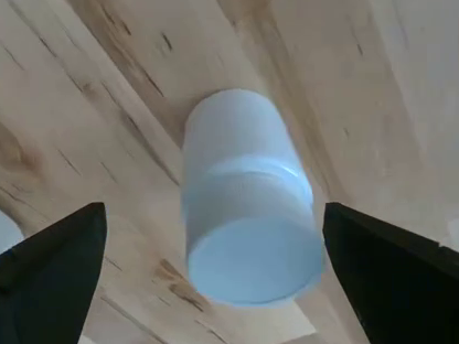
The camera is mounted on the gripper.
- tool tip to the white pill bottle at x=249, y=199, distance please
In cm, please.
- Approximately 2.3 centimetres.
